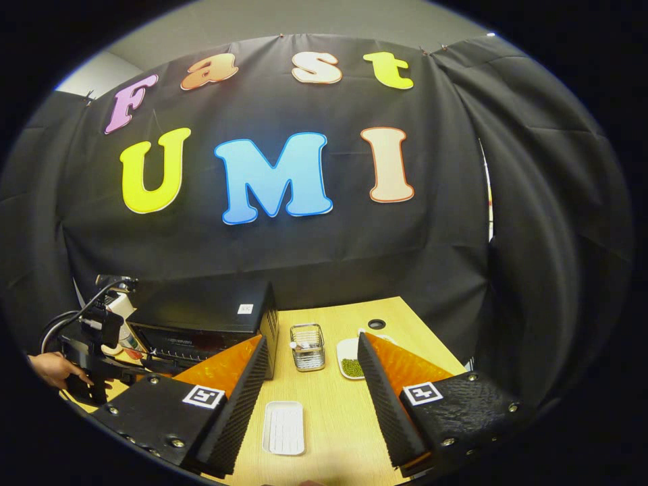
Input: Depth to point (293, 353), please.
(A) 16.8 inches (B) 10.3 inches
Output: A
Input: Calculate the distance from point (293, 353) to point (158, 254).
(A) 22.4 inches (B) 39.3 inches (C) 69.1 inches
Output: A
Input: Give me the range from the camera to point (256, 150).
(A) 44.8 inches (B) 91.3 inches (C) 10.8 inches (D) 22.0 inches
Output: D
